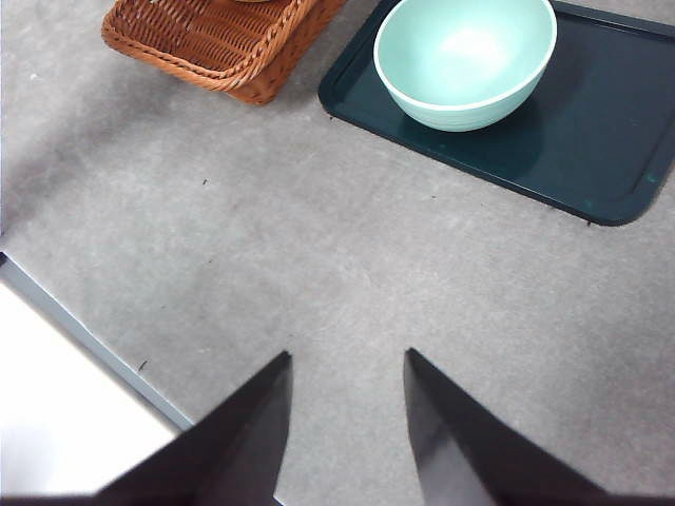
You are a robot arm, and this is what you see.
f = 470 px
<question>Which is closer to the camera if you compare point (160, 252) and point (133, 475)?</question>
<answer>Point (133, 475).</answer>
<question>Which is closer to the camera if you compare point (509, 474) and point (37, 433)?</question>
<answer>Point (509, 474).</answer>
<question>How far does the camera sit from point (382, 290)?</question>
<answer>About 33.0 cm.</answer>
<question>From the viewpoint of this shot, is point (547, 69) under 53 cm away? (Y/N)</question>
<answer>Y.</answer>
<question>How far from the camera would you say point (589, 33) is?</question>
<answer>About 36.4 cm.</answer>
